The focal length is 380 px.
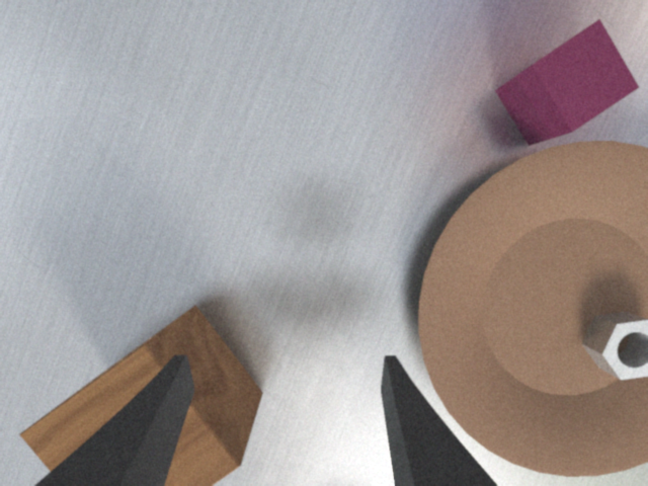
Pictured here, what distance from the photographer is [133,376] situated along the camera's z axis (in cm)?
12.7

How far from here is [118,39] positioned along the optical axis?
0.17 metres

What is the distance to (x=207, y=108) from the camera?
17.2 cm

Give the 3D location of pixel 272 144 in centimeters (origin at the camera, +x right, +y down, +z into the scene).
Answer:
(-2.4, -4.6, 17.4)

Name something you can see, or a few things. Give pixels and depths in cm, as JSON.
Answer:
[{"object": "block", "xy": [567, 86], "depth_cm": 14.4}, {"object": "plate", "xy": [541, 309], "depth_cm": 17.8}, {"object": "nut", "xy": [609, 338], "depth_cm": 16.6}, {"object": "cube", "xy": [208, 416], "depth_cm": 13.2}]

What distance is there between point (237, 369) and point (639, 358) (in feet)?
0.60

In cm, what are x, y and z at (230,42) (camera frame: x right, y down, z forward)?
(-4.2, -9.1, 17.0)

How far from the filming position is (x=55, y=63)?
0.17 m

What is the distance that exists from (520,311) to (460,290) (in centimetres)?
3.5

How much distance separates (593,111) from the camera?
0.14 metres

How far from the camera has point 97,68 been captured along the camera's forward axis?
170mm

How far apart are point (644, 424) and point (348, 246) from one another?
16.1 centimetres

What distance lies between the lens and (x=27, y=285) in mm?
178

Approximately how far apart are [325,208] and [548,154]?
99 millimetres

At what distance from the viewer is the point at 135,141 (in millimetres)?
173
